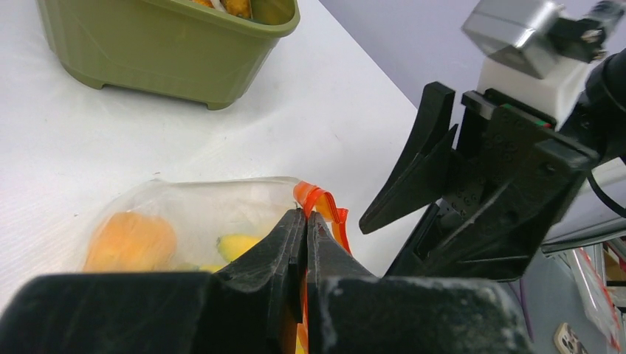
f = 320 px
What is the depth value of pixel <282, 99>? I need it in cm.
55.1 cm
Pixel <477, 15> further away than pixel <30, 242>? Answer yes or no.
no
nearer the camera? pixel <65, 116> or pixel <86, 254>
pixel <86, 254>
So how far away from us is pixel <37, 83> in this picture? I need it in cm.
35.8 cm
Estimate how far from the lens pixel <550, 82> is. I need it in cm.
16.7 cm
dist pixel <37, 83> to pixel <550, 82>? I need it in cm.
48.3 cm
